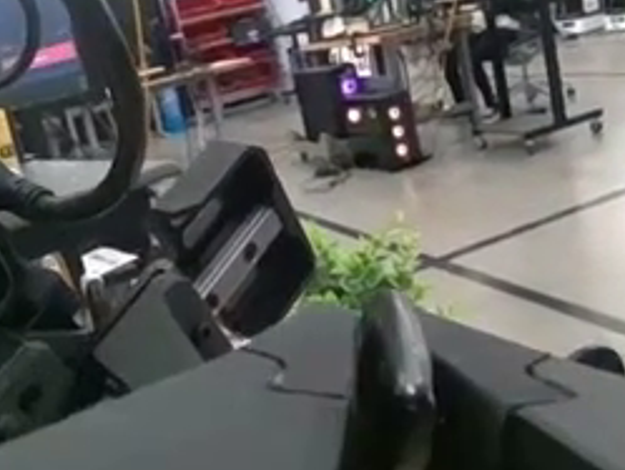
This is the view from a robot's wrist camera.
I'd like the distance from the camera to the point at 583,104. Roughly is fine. Depth: 491cm.
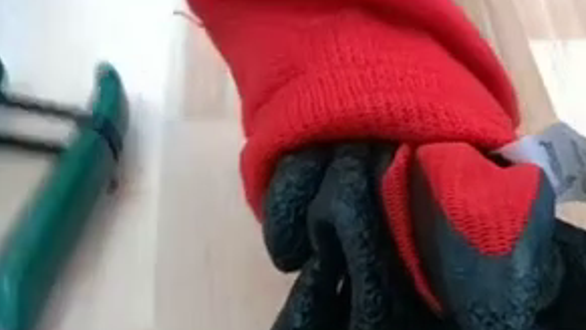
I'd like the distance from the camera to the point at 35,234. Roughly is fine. Depth: 18cm.
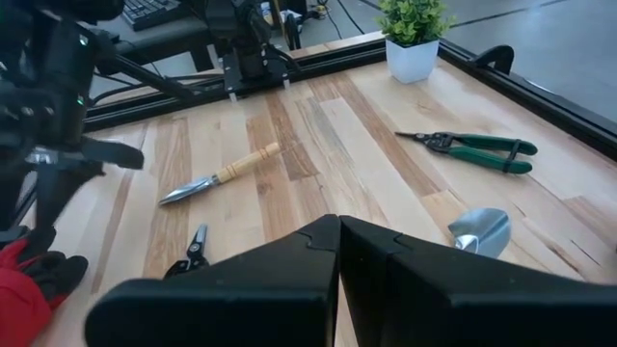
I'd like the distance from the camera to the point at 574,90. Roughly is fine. Depth: 191cm.
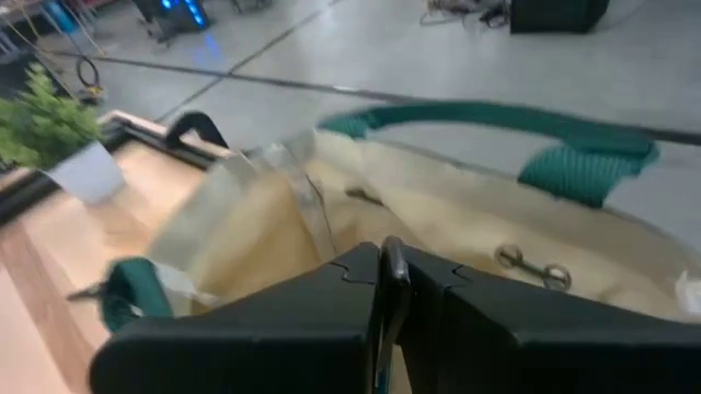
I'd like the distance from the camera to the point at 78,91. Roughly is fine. Depth: 323cm.
